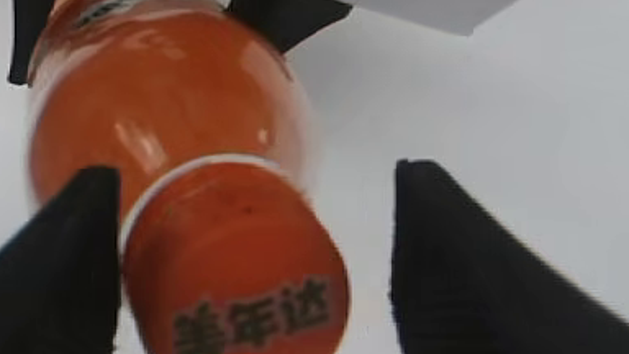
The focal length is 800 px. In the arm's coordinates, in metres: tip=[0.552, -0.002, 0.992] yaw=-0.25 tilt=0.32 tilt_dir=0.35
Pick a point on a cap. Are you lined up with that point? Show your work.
Cap: at (236, 277)
Spot straight below the gripper: (259, 228)
Error right in the image ≈ -0.008 m
Error up in the image ≈ 0.001 m
Image right, in the arm's axes = (cos(yaw), sin(yaw)) = (cos(-0.25), sin(-0.25)) = (0.969, -0.247)
Image up, in the arm's axes = (-sin(yaw), cos(yaw)) = (0.247, 0.969)
Move = error right × image right + error up × image up = -0.008 × (0.969, -0.247) + 0.001 × (0.247, 0.969) = (-0.008, 0.003) m
Goal = tip + move = (0.552, -0.002) + (-0.008, 0.003) = (0.544, 0.001) m
Distance to move = √((-0.008)² + 0.003²) = 0.009 m
Lined up (within 0.02 m)? 0.009 < 0.02, so yes
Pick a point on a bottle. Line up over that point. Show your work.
Bottle: at (153, 86)
Spot straight below the gripper: (259, 228)
Error right in the image ≈ -0.010 m
Error up in the image ≈ 0.013 m
Image right, in the arm's axes = (cos(yaw), sin(yaw)) = (cos(-0.25), sin(-0.25)) = (0.969, -0.247)
Image up, in the arm's axes = (-sin(yaw), cos(yaw)) = (0.247, 0.969)
Move = error right × image right + error up × image up = -0.010 × (0.969, -0.247) + 0.013 × (0.247, 0.969) = (-0.006, 0.015) m
Goal = tip + move = (0.552, -0.002) + (-0.006, 0.015) = (0.546, 0.013) m
Distance to move = √((-0.006)² + 0.015²) = 0.016 m
Lined up before the move (within 0.02 m)? 0.016 < 0.02, so yes
